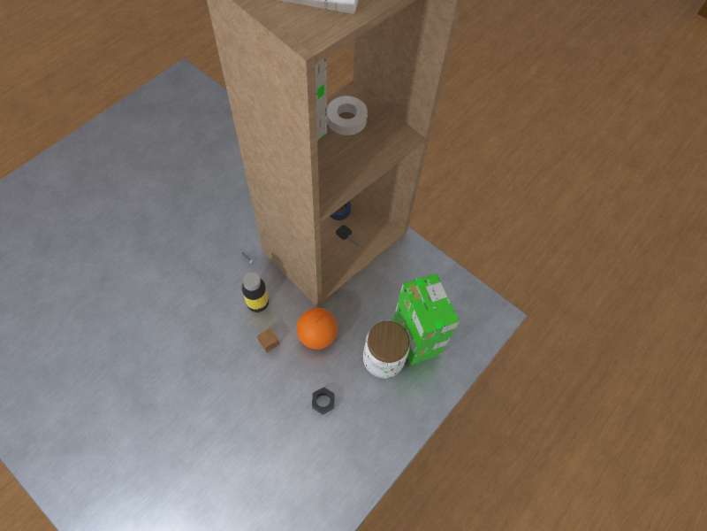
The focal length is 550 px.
From the camera, how far is the key @ column 345, row 234? Round it. Answer in a sentence.
From where the picture was taken, the key @ column 345, row 234 is about 1.12 m away.
What is the depth value of the box @ column 425, row 317? Round it. Answer in a sentence.
From where the picture was taken, the box @ column 425, row 317 is about 0.88 m away.
Which is farther away in this picture, the block @ column 268, row 340 or the spot at pixel column 566, row 112? Answer in a sentence.
Of the block @ column 268, row 340 and the spot at pixel column 566, row 112, the one farther from the camera is the spot at pixel column 566, row 112.
how far away is the spot at pixel column 447, row 449 from the camera in this shot
Round it. Answer in a sentence.
The spot at pixel column 447, row 449 lies at roughly 1.59 m from the camera.
How far is the bottle @ column 254, row 292 from me, looking through this camera? Round it. Answer in a sentence.
Seen from the camera, the bottle @ column 254, row 292 lies at a depth of 0.99 m.
